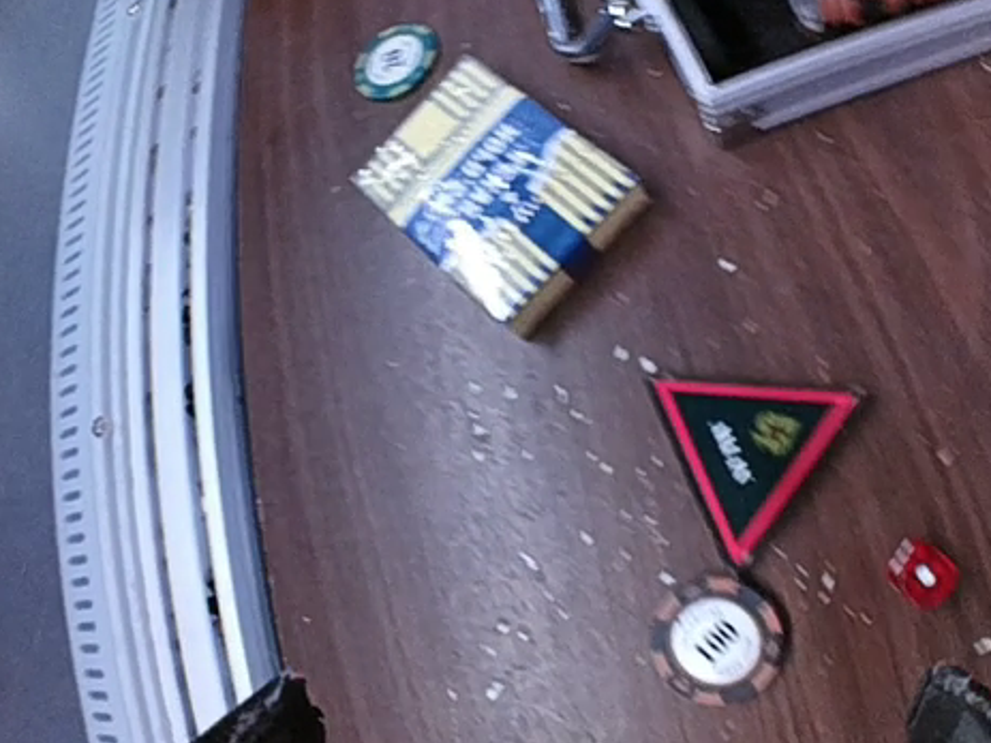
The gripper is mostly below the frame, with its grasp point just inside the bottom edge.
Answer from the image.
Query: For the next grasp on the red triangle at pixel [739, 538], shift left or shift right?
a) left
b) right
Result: b)
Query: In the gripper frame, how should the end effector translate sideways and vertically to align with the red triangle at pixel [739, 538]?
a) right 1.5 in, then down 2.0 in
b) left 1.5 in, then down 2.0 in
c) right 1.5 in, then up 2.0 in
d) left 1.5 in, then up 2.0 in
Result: a)
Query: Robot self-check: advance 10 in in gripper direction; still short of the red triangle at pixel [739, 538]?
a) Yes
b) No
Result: b)
